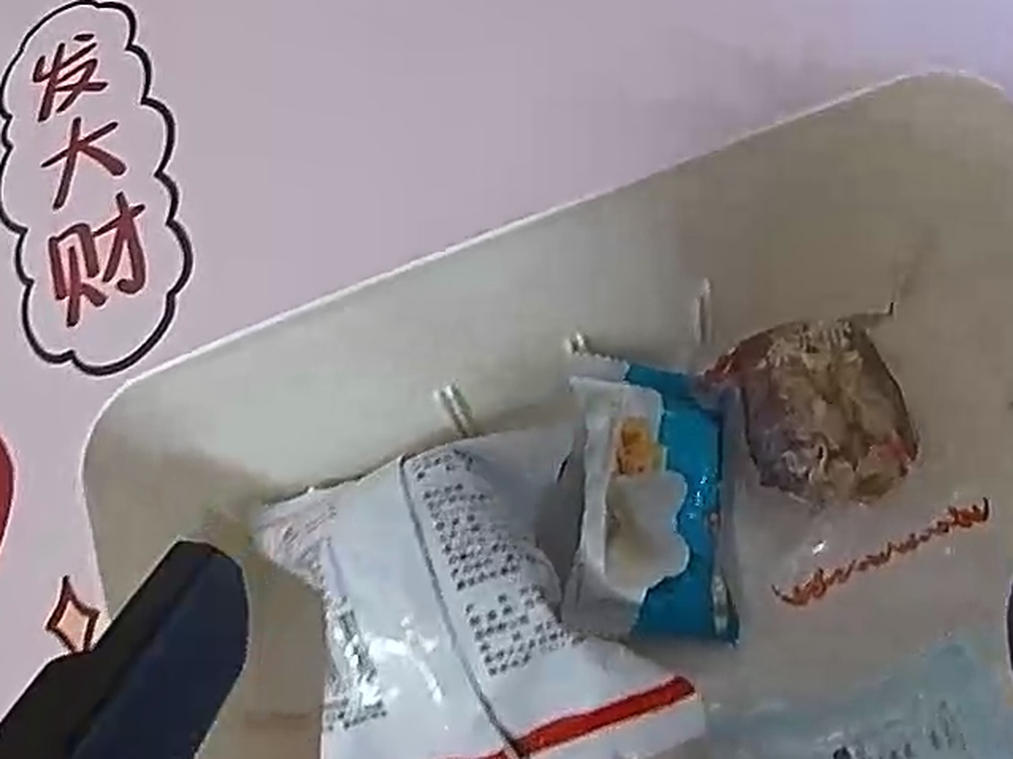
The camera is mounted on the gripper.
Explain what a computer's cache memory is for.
Cache memory keeps frequently used data close to the processor so it can be reached quickly.

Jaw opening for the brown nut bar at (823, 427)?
roughly 44 millimeters

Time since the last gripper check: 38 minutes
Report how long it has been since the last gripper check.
38 minutes

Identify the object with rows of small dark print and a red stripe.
A white plastic packet

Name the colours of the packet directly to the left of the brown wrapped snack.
Blue and white

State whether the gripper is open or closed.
The gripper is open.

